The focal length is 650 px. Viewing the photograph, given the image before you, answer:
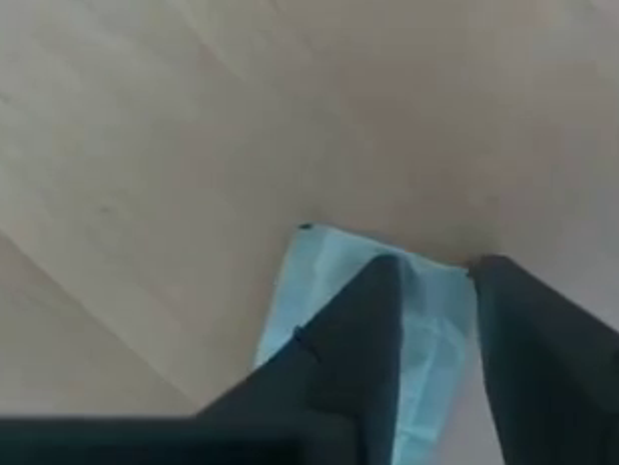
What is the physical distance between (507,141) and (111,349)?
0.07m

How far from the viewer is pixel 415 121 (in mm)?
93

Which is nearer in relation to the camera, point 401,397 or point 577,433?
point 577,433

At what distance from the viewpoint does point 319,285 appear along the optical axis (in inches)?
3.95

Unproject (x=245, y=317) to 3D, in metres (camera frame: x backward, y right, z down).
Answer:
(-0.104, -0.010, 0.013)

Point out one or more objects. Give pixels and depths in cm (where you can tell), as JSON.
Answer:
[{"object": "eighth packet", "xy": [313, 295]}, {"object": "Stevia packet", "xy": [413, 345], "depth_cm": 10.0}]

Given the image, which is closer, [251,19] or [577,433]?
[577,433]

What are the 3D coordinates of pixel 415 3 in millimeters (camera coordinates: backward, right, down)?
(-87, 15, -32)

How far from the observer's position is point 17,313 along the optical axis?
0.11 metres

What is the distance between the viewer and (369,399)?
7.2 cm

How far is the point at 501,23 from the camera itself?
0.286ft

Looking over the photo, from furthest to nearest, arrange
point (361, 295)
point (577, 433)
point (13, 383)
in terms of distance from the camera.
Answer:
point (13, 383) > point (361, 295) > point (577, 433)

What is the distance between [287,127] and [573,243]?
0.154 ft

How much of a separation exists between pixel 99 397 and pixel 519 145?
7.8 centimetres

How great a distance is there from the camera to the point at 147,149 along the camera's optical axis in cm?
9.7

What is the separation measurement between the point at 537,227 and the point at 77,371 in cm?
7.7

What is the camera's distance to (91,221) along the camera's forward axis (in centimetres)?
10.2

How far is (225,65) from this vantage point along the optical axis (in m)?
0.09
